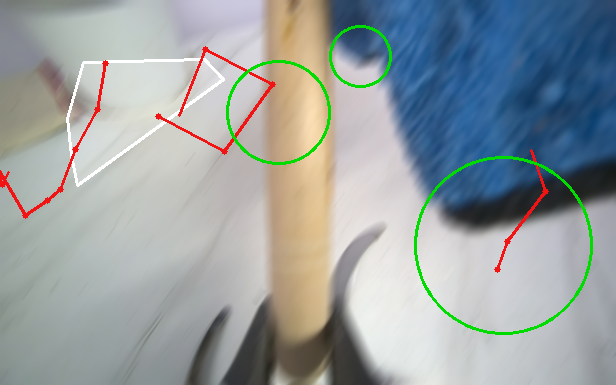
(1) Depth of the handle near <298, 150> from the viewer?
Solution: 0.067 m
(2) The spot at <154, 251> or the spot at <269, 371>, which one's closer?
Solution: the spot at <269, 371>
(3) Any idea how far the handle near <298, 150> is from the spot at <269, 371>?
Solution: 0.074 m
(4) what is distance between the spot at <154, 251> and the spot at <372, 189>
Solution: 0.249 m
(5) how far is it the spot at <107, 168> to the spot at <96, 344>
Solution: 0.173 m
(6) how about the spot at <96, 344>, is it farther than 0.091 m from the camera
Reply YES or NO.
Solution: YES
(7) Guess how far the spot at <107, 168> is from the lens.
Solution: 0.254 m
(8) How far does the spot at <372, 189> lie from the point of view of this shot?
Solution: 0.275 m
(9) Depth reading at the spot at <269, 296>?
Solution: 0.079 m
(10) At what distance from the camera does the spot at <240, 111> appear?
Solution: 0.321 m
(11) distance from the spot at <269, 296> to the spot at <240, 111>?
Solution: 0.293 m
